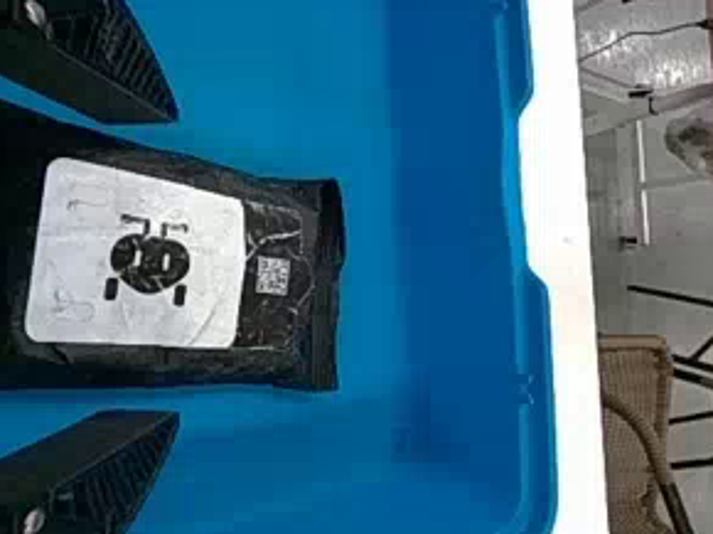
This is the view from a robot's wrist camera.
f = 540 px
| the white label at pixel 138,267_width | 6.4 centimetres |
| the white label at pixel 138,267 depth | 17.0 centimetres |
